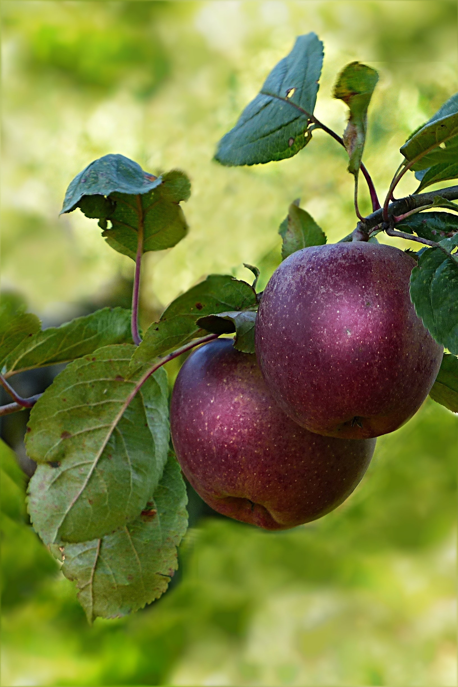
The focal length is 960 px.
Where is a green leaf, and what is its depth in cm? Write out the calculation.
Pixel: (95, 446)
Edge pixels: (65, 540), (128, 345)
Size in pixels = sqrt((128 - 65)^2 + (540 - 345)^2) = 205 px
Real size: about 8.0 cm
Depth = focal length * real size / size in pixels = 960 * 8.0 / 205 = 37.5 cm
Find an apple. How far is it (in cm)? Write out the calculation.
Pixel: (255, 444)
Edge pixels: (177, 380), (332, 509)
Size in pixels = sqrt((332 - 177)^2 + (509 - 380)^2) = 202 px
Real size: about 7.7 cm
Depth = focal length * real size / size in pixels = 960 * 7.7 / 202 = 36.6 cm
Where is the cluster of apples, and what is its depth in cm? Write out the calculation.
Pixel: (305, 386)
Edge pixels: (212, 505), (410, 256)
Size in pixels = sqrt((410 - 212)^2 + (505 - 256)^2) = 318 px
Real size: about 11.0 cm
Depth = focal length * real size / size in pixels = 960 * 11.0 / 318 = 33.2 cm
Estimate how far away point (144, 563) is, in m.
0.40
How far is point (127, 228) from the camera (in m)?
0.41
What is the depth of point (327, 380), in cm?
31.9
